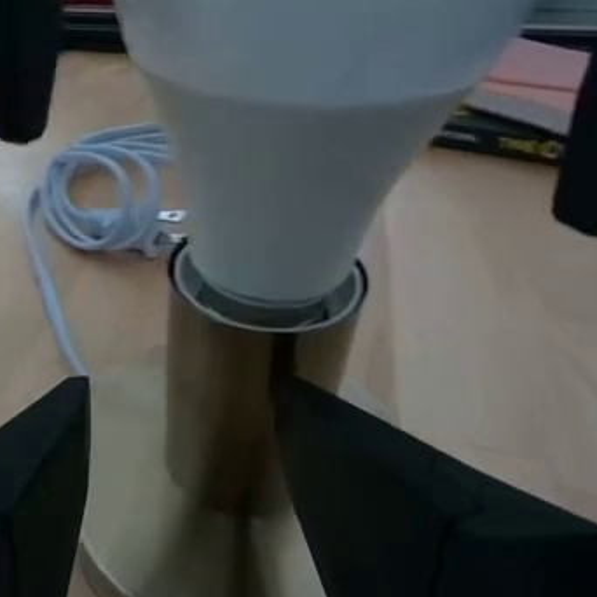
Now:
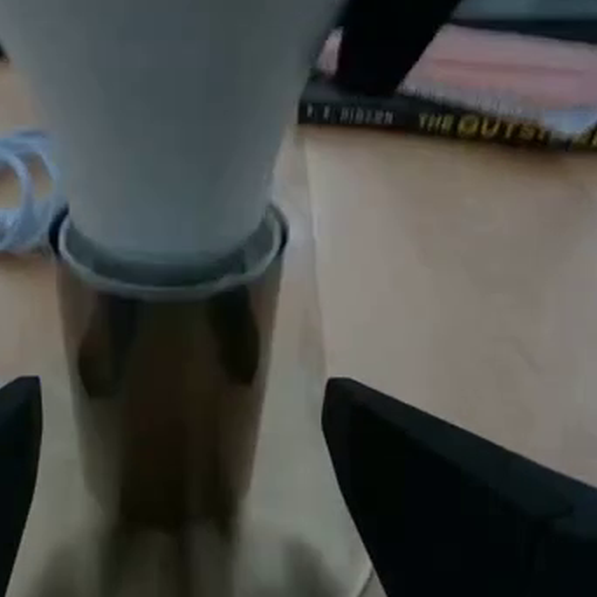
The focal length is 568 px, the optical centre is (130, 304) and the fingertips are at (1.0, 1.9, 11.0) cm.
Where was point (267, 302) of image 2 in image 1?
[345, 338]
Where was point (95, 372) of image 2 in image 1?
[188, 380]
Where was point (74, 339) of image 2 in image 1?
[176, 352]
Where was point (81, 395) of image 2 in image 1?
[173, 396]
